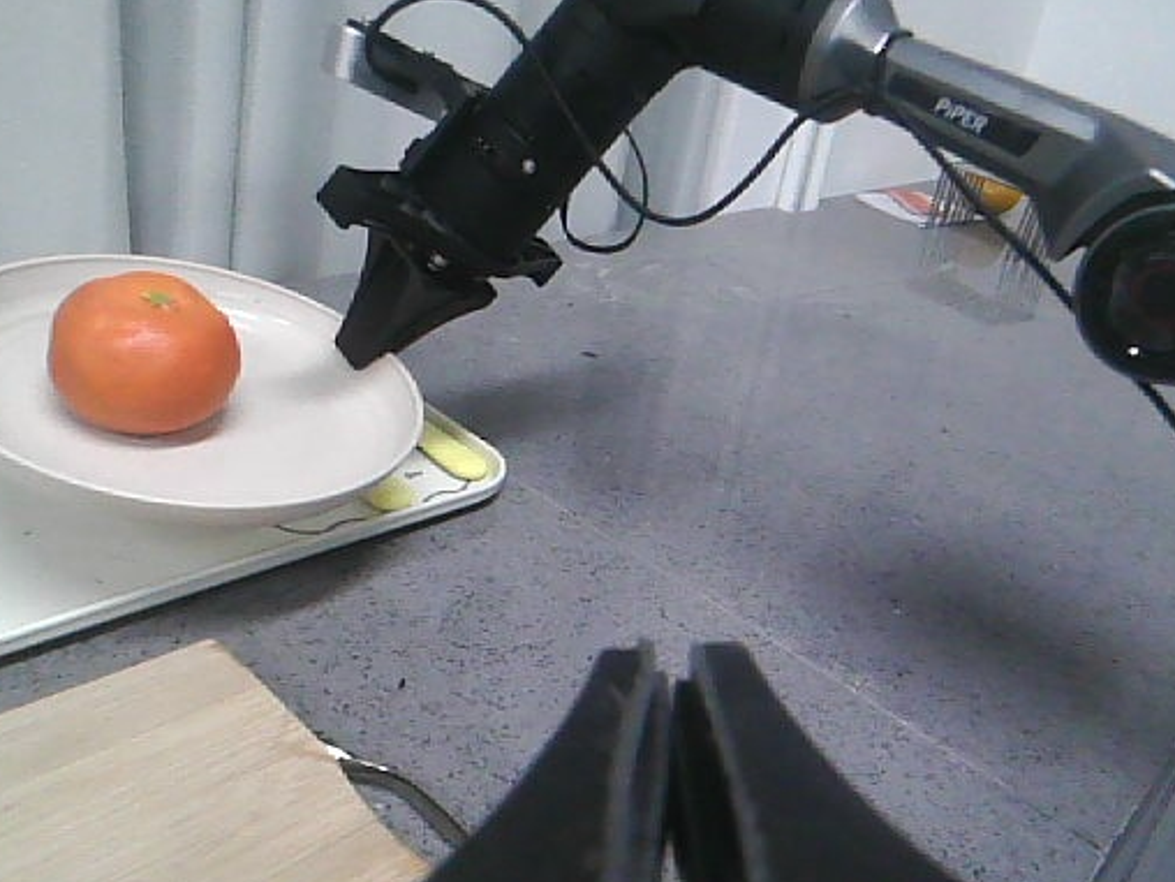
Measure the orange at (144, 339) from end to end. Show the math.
Actual span ≈ 6.6 cm
Edges: (144, 272), (144, 434)
Span in the image = 434 − 272 = 162 px
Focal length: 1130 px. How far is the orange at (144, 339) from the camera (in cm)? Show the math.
Distance from the camera = focal length × actual span ÷ span in the image = 1130 × 6.6 ÷ 162 = 46.0 cm
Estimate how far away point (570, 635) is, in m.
0.505
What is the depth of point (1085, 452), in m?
0.804
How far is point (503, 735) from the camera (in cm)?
44.2
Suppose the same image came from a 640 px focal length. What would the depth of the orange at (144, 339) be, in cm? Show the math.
Distance from the camera = focal length × actual span ÷ span in the image = 640 × 6.6 ÷ 162 = 26.1 cm
